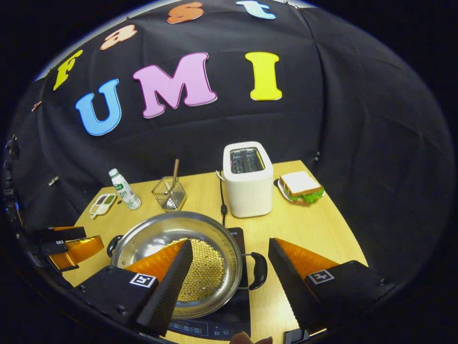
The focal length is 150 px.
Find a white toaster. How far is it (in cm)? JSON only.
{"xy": [247, 165], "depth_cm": 40.5}
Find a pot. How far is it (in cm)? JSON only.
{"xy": [167, 227], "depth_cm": 30.0}
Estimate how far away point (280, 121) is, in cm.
72.5
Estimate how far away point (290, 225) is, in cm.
38.3
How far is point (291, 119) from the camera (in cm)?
72.4
